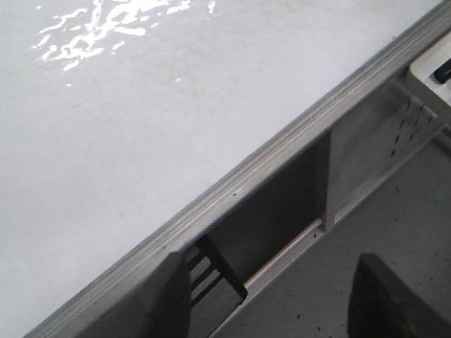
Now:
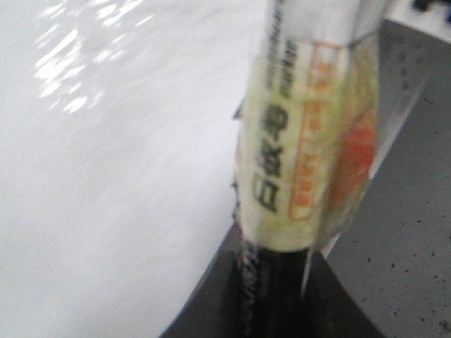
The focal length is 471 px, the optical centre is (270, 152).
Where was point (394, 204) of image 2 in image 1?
[339, 269]
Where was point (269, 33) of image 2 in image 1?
moved
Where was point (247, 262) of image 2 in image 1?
moved
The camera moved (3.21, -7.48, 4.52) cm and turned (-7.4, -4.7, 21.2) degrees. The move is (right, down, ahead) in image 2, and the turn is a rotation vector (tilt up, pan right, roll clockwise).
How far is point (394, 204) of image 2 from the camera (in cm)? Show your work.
In image 1: (339, 269)
Lens distortion: small
Corrected for the turn = (339, 269) rotated by (7.4, 4.7, -21.2) degrees = (403, 169)
Parallax in y = 169 - 204 = -35 px
Pixels from centre = 169 - 152 = 17 px
Depth = (focal length × move down - pixels from centre × move ahead) / parallax = (471 × (-7.48) - 17 × 4.52) / (-35) = (-3523.08 - 76.84) / (-35) = -3599.92 / (-35) = 102.9 cm
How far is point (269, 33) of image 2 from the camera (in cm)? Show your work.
In image 1: it moved, so can't triangulate
Depth by eye ≈ 7.5 cm
